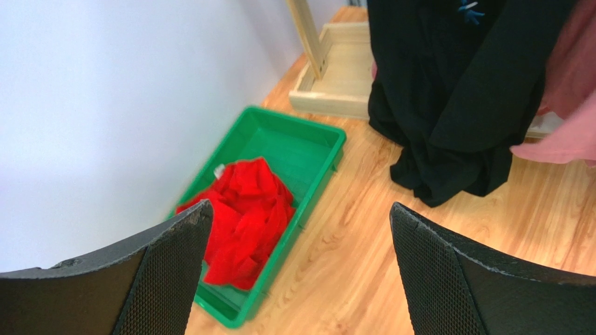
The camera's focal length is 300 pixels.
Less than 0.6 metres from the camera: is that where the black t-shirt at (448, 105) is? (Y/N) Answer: Y
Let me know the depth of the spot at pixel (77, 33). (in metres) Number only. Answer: 0.418
